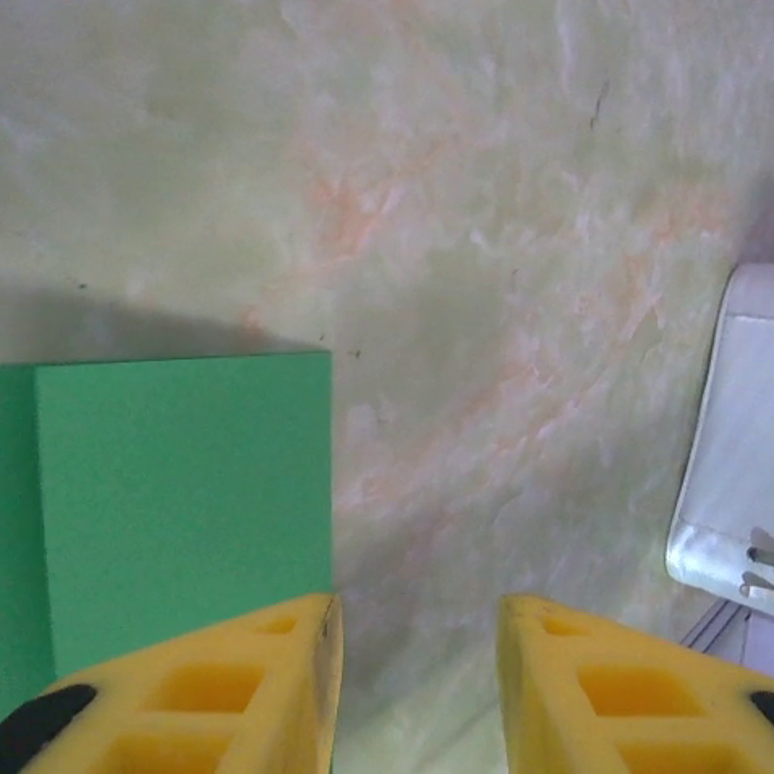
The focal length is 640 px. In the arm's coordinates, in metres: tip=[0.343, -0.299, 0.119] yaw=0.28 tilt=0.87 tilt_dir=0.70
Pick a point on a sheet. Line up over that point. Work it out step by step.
Sheet: at (169, 515)
Where the gripper would land: (158, 460)
Offset right in the image ~ 0.002 m
Offset up in the image ~ -0.015 m
Image right, in the arm's axes = (cos(yaw), sin(yaw)) = (cos(0.28), sin(0.28)) = (0.961, 0.276)
Image up, in the arm's axes = (-sin(yaw), cos(yaw)) = (-0.276, 0.961)
Move = offset right * image right + offset up * image up = 0.002 * (0.961, 0.276) + (-0.015) * (-0.276, 0.961) = (0.006, -0.014) m
New position = tip + move = (0.343, -0.299) + (0.006, -0.014) = (0.349, -0.313) m
Distance to move = sqrt(0.006**2 + (-0.014)**2) = 0.015 m
Lined up to begin with (within 0.02 m)? 0.015 < 0.02, so yes
